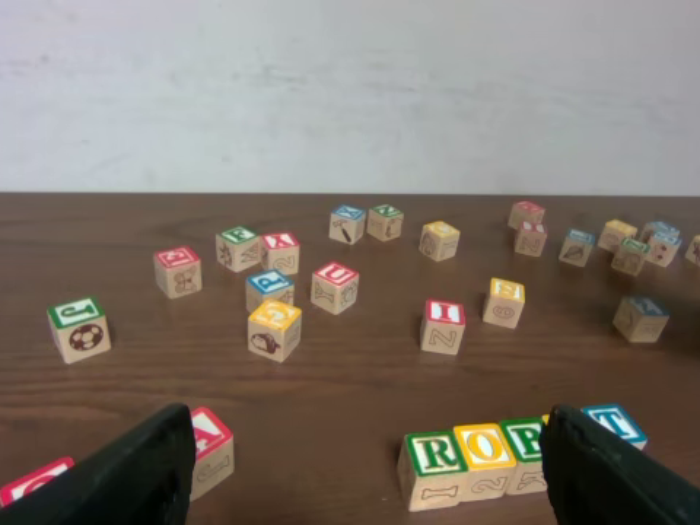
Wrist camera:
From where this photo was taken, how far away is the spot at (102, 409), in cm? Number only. 30.1
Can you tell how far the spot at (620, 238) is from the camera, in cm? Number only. 55.9
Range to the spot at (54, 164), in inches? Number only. 21.6
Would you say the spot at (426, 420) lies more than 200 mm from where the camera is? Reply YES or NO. YES
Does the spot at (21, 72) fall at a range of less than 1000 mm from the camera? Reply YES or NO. YES
